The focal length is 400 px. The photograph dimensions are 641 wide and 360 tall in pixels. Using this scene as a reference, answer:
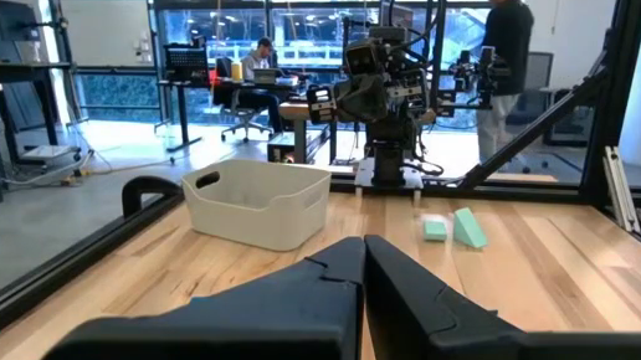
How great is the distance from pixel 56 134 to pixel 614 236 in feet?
15.83

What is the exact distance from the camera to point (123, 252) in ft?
1.75

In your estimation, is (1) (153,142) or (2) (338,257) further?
(1) (153,142)

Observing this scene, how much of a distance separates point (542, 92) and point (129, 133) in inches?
185.80

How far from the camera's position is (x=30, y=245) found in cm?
242.0

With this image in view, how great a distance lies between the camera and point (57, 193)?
3.34 m

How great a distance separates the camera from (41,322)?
39.2cm

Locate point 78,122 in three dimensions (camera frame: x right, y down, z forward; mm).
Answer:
(-2918, -697, 4861)

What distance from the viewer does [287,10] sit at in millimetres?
4504

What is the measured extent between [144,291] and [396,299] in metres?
0.44

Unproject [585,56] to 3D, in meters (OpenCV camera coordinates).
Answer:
(2.781, -1.294, 4.171)

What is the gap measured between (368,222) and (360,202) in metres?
0.09

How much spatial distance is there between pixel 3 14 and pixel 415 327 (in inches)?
208.88

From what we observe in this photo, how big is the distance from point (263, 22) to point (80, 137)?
8.134 ft

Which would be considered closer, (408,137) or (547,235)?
(547,235)

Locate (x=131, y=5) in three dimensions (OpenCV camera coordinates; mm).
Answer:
(-2205, -2032, 4694)

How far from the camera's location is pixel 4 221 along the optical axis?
9.095 feet

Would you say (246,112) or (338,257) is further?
(246,112)

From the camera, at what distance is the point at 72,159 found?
3942mm

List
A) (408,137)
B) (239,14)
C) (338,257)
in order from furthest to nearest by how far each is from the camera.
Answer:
(239,14), (408,137), (338,257)

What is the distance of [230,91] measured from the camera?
13.032ft

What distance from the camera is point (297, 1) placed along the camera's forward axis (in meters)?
4.47

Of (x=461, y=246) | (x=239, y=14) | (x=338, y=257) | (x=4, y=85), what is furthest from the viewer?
(x=239, y=14)
